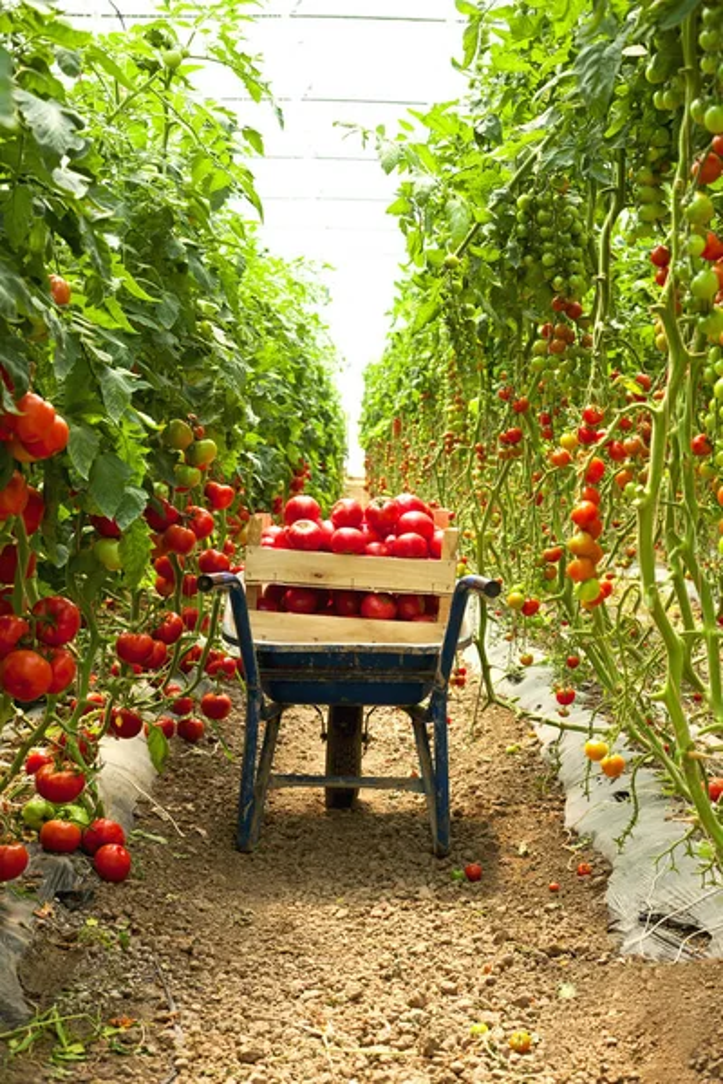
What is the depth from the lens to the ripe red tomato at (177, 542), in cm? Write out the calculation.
Opposite edges: (161, 540), (196, 540)
True size parallel to the image plane ≈ 7.4 cm
Apparent size = 196 - 161 = 35 px
Focal length ≈ 1220 px
Depth = focal length · true size / apparent size = 1220 · 7.4 / 35 = 257.9 cm
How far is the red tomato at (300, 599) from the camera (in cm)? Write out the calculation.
Opposite edges: (281, 601), (318, 601)
True size parallel to the image plane ≈ 11.1 cm
Apparent size = 318 - 281 = 37 px
Depth = focal length · true size / apparent size = 1220 · 11.1 / 37 = 366.0 cm
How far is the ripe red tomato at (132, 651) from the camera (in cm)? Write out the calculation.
Opposite edges: (115, 649), (153, 649)
True size parallel to the image plane ≈ 7.9 cm
Apparent size = 153 - 115 = 38 px
Depth = focal length · true size / apparent size = 1220 · 7.9 / 38 = 253.6 cm
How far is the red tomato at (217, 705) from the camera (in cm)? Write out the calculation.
Opposite edges: (200, 707), (231, 707)
True size parallel to the image plane ≈ 9.3 cm
Apparent size = 231 - 200 = 31 px
Depth = focal length · true size / apparent size = 1220 · 9.3 / 31 = 366.0 cm
